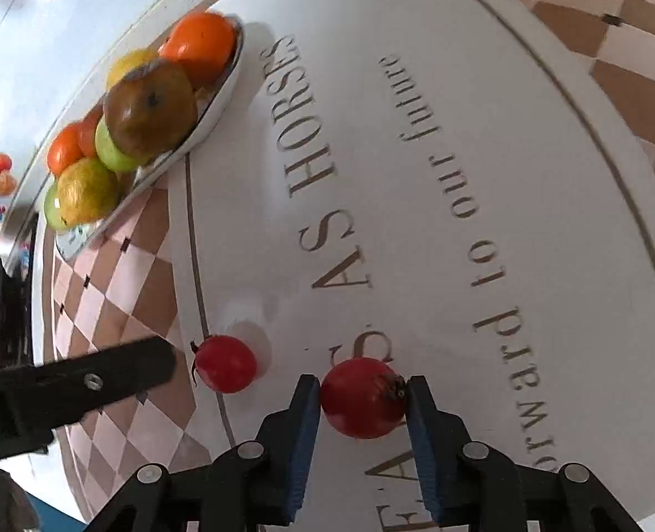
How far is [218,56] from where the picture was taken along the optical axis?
0.193 meters

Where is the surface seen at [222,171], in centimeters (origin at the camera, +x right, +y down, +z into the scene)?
(-6.8, -6.2, 21.0)

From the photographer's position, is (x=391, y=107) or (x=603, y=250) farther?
(x=391, y=107)

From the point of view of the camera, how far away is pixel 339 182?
16.8 centimetres

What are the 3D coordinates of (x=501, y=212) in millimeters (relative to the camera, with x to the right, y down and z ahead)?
(73, -24, 131)

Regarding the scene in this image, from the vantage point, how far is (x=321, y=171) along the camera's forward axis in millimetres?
175

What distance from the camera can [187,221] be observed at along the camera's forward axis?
0.708 feet

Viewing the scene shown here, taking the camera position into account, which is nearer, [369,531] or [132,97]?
[369,531]

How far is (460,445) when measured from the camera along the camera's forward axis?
0.070 m

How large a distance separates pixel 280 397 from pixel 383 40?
0.700 feet

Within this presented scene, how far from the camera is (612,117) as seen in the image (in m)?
0.111

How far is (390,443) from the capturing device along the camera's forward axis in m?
0.132

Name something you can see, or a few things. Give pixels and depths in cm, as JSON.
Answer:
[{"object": "red pomegranate", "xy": [362, 398], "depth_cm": 10.9}]

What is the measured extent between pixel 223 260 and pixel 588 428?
7.97 inches

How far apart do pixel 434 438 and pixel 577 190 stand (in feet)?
0.393

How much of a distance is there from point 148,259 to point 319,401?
7.20 inches

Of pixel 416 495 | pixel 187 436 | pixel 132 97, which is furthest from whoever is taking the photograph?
pixel 187 436

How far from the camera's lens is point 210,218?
0.206 m
